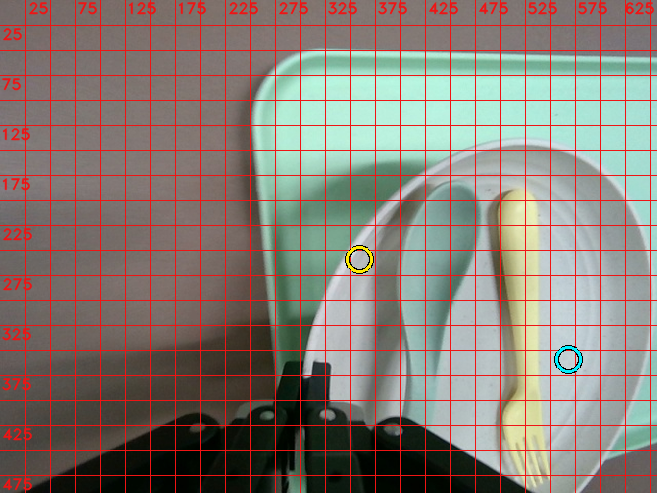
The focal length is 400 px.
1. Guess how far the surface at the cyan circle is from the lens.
22.2 centimetres
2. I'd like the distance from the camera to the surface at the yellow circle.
16.8 centimetres
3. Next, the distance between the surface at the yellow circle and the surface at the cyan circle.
14.4 centimetres
